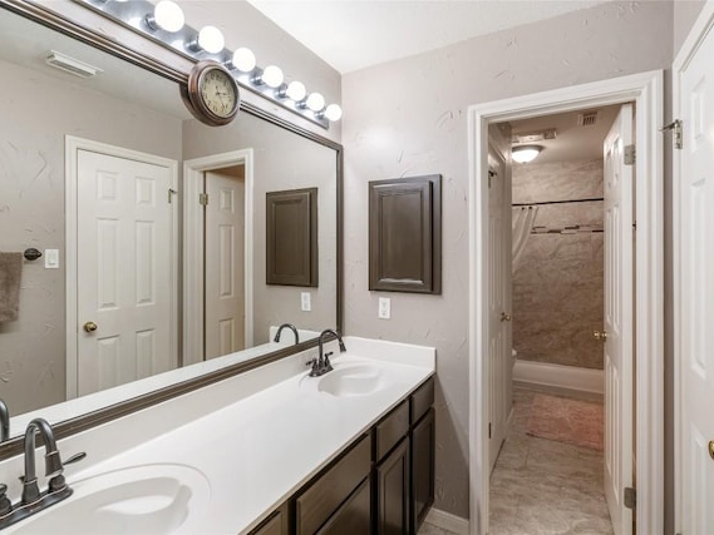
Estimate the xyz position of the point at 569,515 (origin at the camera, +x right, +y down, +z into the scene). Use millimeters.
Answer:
(1126, 1319, 2072)

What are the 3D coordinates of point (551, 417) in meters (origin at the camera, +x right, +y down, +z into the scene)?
(1.62, 1.25, 3.25)

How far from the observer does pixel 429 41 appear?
1889 millimetres

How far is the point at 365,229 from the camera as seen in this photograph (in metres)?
2.16

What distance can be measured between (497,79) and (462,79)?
0.17 m

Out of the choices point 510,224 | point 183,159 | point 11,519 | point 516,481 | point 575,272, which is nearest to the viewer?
point 11,519

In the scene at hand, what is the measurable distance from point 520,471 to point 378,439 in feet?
5.18

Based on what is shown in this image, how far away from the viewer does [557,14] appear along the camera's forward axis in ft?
5.48

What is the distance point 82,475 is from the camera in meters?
1.01

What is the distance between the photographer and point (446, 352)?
1.97 meters

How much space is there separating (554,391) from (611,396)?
1.98m

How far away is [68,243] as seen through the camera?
1.08 metres

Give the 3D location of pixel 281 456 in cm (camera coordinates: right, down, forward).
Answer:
(-21, 54, 111)

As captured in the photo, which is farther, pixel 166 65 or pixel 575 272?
pixel 575 272

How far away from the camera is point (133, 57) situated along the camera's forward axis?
1184mm

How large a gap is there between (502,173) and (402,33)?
1188 millimetres

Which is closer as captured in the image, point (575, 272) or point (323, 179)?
point (323, 179)

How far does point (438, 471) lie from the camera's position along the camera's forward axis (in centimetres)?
201

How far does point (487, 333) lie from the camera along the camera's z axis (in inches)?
76.9

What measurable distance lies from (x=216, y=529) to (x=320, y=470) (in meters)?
0.35

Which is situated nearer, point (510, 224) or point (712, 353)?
point (712, 353)

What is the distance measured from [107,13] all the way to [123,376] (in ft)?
3.51

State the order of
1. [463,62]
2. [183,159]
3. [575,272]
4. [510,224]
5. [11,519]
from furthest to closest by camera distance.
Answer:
[575,272] → [510,224] → [463,62] → [183,159] → [11,519]
